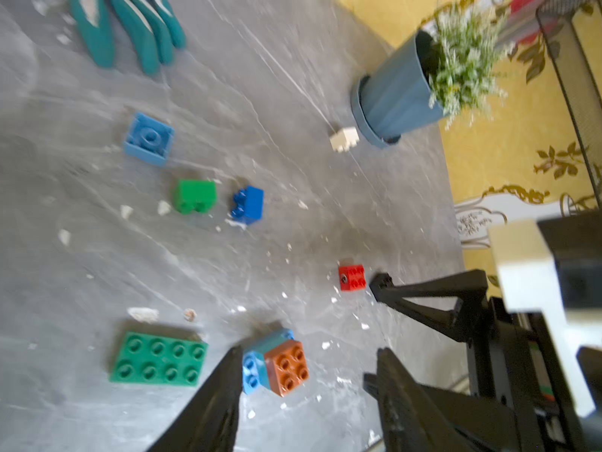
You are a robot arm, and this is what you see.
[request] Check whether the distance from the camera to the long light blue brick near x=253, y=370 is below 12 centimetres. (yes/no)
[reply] no
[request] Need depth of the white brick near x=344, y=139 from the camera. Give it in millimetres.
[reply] Approximately 381 millimetres.
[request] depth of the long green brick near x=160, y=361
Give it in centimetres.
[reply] About 20.3 centimetres.
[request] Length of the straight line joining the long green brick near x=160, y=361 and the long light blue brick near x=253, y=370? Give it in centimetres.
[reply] I'd say 8.3 centimetres.
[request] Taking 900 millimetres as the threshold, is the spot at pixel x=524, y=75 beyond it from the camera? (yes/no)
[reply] no
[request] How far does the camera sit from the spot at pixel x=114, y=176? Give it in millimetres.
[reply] Somewhere near 223 millimetres.
